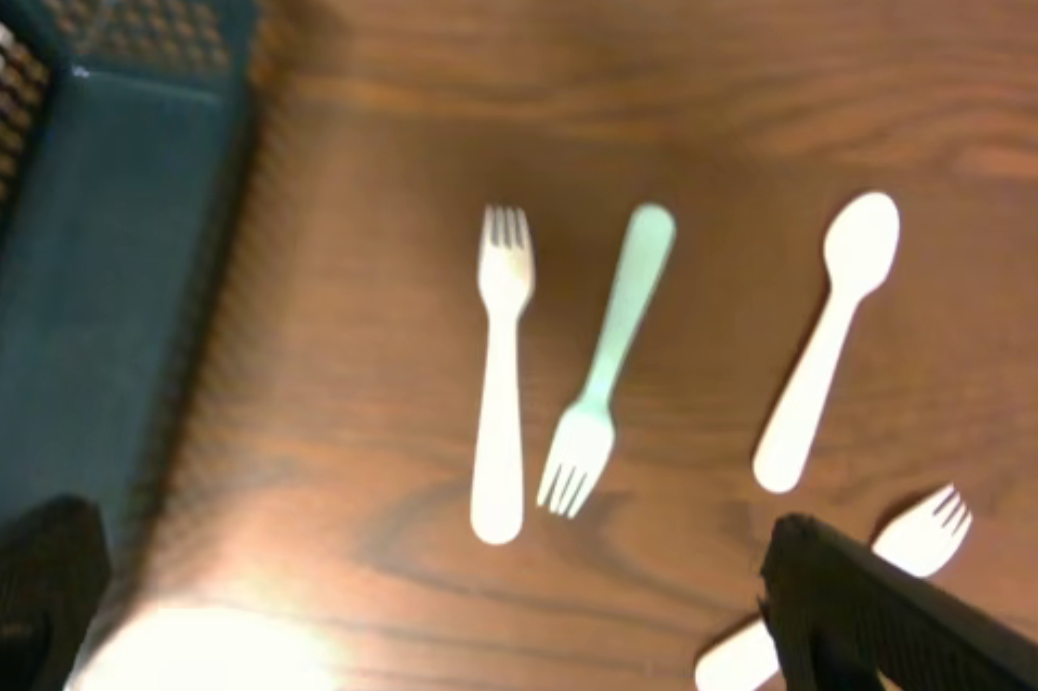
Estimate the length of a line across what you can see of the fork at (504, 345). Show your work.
True span ~ 16.4 cm
Endpoints: (497, 544), (509, 209)
Span in pixels = sqrt((509 - 497)**2 + (544 - 209)**2) = 335 px
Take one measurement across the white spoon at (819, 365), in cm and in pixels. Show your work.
True span ~ 16.5 cm
Endpoints: (777, 493), (877, 193)
Span in pixels = sqrt((877 - 777)**2 + (493 - 193)**2) = 316 px
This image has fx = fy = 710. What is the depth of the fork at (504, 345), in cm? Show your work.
Depth = focal length * true span / span in pixels = 710 * 16.4 / 335 = 34.8 cm
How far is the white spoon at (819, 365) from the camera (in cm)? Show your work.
Depth = focal length * true span / span in pixels = 710 * 16.5 / 316 = 37.1 cm
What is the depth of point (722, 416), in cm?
34.3
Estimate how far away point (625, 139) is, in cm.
37.2
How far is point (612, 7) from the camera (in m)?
0.389
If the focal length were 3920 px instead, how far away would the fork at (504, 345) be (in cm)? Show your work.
Depth = focal length * true span / span in pixels = 3920 * 16.4 / 335 = 191.9 cm
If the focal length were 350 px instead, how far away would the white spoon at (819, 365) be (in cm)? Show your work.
Depth = focal length * true span / span in pixels = 350 * 16.5 / 316 = 18.3 cm
